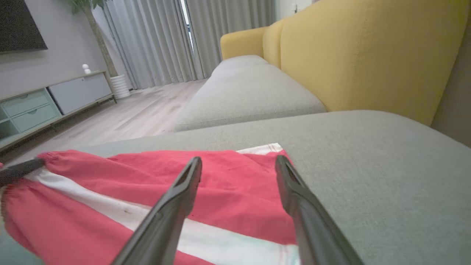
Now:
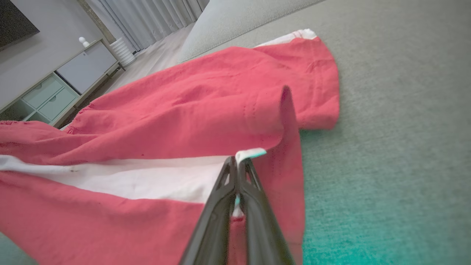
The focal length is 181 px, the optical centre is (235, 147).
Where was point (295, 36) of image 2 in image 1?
[270, 148]
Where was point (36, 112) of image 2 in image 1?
[8, 119]
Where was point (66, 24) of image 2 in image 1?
[75, 49]
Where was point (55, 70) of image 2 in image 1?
[48, 86]
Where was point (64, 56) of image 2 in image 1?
[61, 75]
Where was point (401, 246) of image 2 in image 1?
out of view
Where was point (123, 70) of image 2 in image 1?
[114, 102]
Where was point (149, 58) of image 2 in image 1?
[144, 99]
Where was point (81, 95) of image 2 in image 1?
[64, 115]
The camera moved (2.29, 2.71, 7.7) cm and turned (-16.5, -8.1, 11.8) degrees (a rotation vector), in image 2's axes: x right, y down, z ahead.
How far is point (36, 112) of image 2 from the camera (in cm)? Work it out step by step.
Match in image 1: (8, 119)
Lens distortion: too large to triangulate
Depth ≈ 154.8 cm
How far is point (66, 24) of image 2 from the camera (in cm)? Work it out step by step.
Match in image 1: (75, 49)
Lens distortion: too large to triangulate
Depth ≈ 227.1 cm
